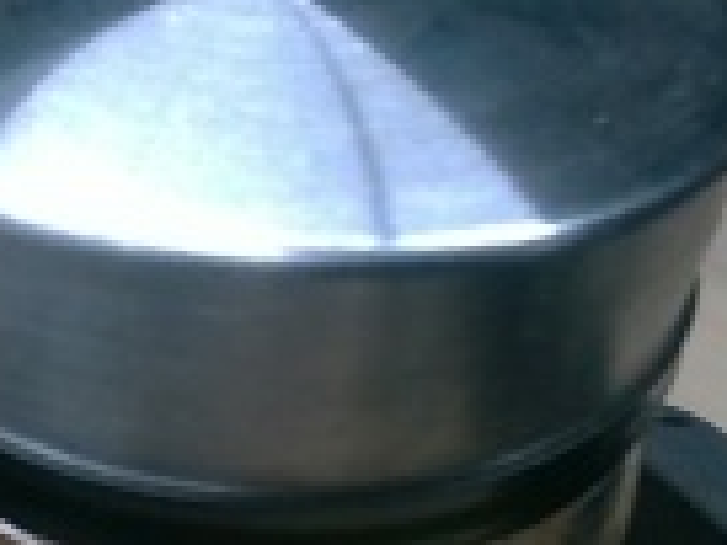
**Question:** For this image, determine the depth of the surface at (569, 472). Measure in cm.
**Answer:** 6.9

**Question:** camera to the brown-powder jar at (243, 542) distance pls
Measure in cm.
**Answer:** 6.2

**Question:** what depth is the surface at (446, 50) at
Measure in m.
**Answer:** 0.068

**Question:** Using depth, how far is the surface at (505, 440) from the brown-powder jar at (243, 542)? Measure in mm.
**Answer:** 15

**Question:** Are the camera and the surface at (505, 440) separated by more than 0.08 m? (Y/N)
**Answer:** N

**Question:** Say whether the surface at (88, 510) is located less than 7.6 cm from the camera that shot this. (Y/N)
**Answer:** Y

